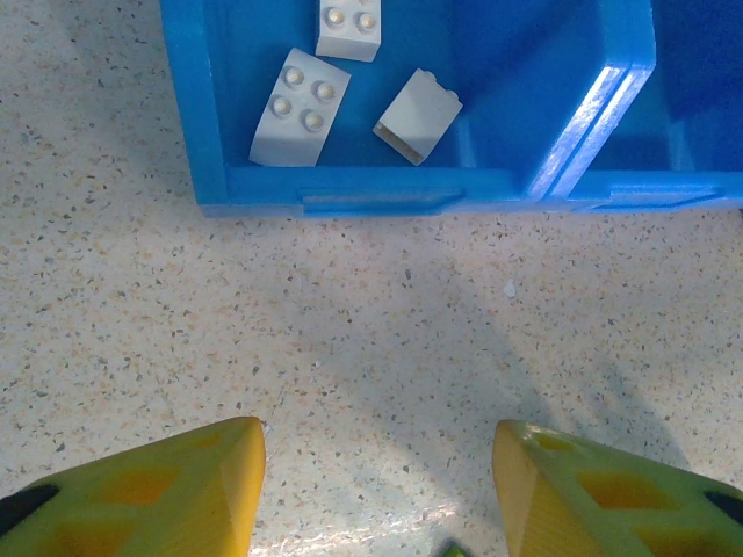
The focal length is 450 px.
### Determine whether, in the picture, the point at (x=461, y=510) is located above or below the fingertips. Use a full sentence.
In the picture, the point at (x=461, y=510) is below the fingertips.

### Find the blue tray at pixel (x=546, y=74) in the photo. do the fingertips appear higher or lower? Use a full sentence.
In the photo, the fingertips appear lower than the blue tray at pixel (x=546, y=74).

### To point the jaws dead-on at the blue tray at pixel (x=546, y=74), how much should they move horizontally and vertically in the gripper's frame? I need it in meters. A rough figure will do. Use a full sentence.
Move the gripper 0.07 m to the right and 0.06 m up.

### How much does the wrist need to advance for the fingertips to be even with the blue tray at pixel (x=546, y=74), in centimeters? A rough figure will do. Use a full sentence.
Ignoring sideways offset, the blue tray at pixel (x=546, y=74) is ahead of the fingertips along the gripper's pointing direction by 14 cm.

